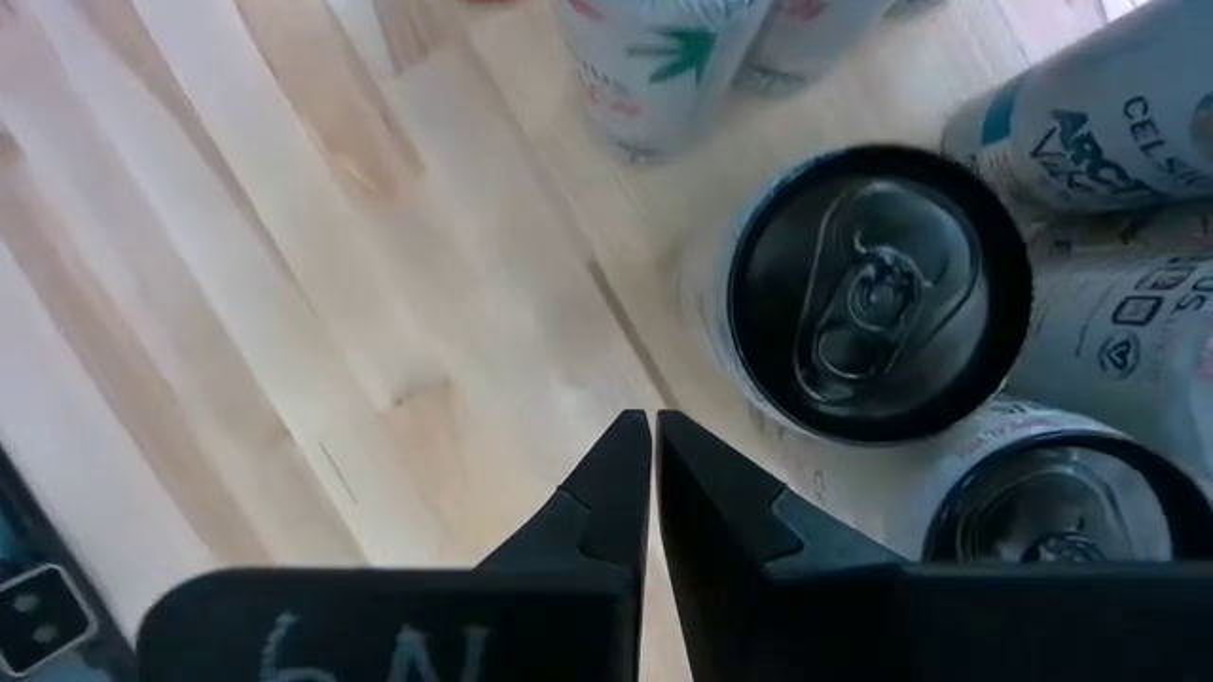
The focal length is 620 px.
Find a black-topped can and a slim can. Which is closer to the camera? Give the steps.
Black-topped can: at (857, 300), depth ≈ 11.0 cm
Slim can: at (815, 29), depth ≈ 18.6 cm
Depths: 11.0 < 18.6
Answer: black-topped can
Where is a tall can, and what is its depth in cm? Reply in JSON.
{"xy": [1085, 139], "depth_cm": 18.1}
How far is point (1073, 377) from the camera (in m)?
0.145
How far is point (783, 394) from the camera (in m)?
0.112
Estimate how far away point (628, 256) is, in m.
0.265
